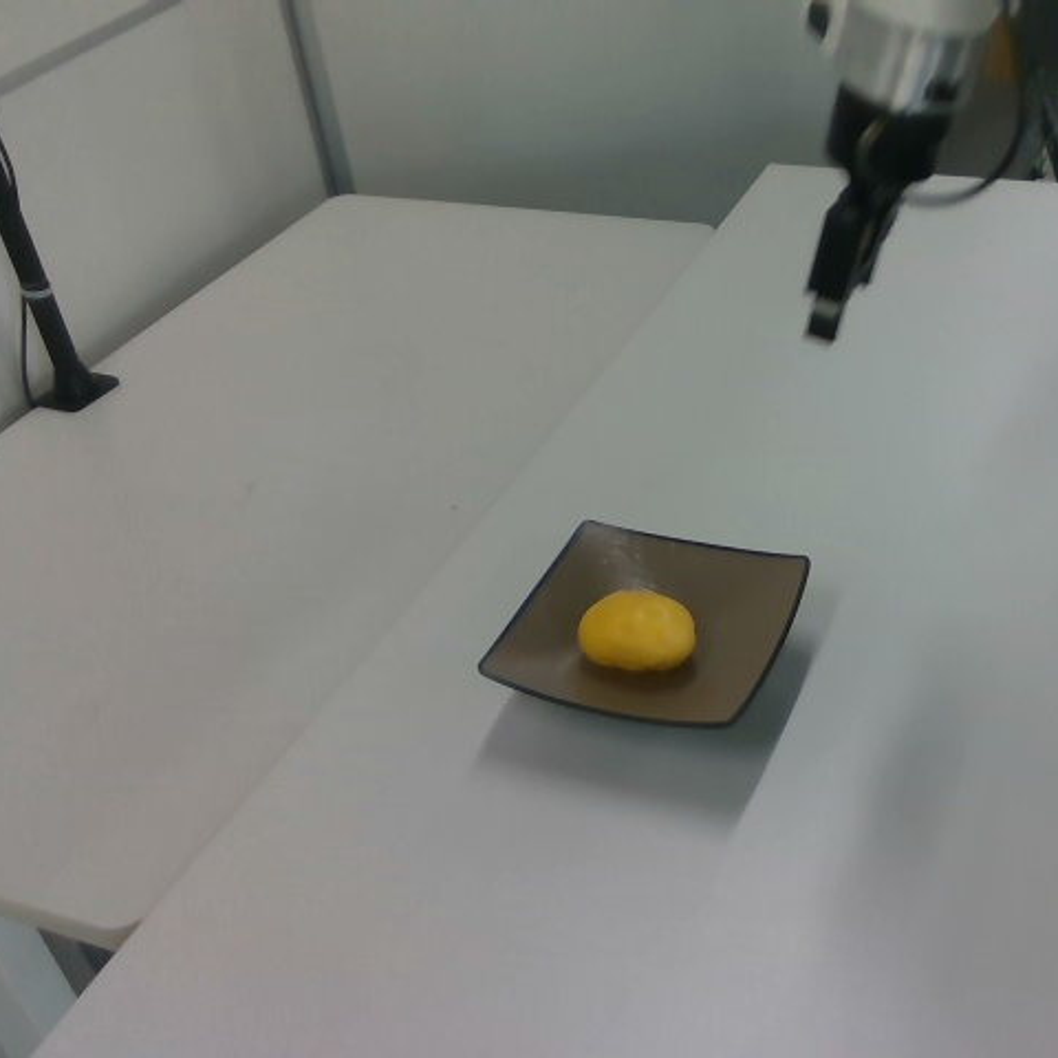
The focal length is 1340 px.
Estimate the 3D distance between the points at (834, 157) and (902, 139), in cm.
4.8
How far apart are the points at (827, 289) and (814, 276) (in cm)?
1.2
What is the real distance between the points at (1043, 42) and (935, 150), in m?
0.141
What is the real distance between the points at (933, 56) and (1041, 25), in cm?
9.3
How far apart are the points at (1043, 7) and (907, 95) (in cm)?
11.9
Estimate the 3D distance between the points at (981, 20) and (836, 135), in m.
0.113
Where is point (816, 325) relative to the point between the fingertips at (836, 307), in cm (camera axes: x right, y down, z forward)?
-1.9, 2.0, -4.8
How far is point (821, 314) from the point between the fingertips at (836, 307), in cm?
6.1
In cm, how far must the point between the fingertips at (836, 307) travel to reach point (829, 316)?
6.1
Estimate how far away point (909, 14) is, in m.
0.778
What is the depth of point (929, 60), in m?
0.792
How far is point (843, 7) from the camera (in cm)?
82.4
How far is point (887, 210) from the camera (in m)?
0.880
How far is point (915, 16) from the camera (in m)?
0.777
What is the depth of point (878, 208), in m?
0.878
